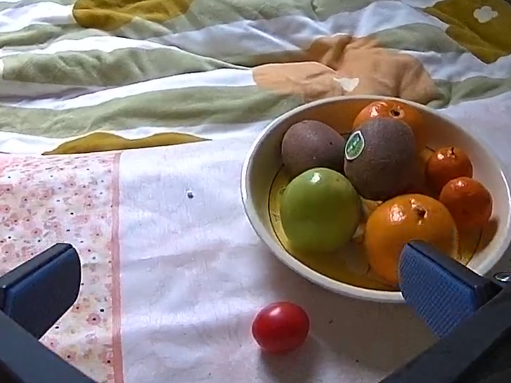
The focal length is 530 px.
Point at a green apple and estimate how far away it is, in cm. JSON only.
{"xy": [318, 209], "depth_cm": 32.6}
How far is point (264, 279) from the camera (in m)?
0.341
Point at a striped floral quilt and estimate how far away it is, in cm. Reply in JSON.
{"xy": [107, 35], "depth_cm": 93.8}
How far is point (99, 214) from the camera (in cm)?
38.9
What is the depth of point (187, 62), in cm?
86.4
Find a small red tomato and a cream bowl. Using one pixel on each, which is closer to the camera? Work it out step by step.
Small red tomato: pixel (280, 327), depth ~ 28.9 cm
Cream bowl: pixel (504, 204), depth ~ 34.3 cm
Compare the depths: 28.9 < 34.3
Closer to the camera: small red tomato
